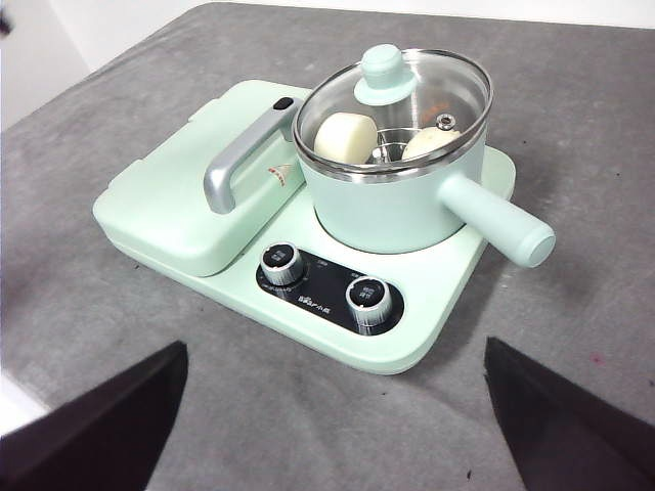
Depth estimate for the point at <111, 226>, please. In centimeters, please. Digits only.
43.5
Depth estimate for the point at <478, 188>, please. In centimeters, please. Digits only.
32.4
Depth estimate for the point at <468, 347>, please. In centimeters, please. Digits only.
37.5
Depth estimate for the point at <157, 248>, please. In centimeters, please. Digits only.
40.3
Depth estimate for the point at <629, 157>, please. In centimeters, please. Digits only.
48.0
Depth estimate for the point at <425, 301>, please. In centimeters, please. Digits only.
34.7
